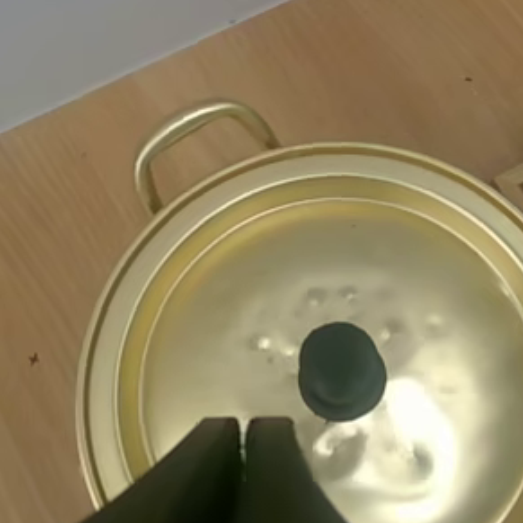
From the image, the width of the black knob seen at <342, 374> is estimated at twenty-six millimetres.
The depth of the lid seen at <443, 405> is two hundred twenty-four millimetres.
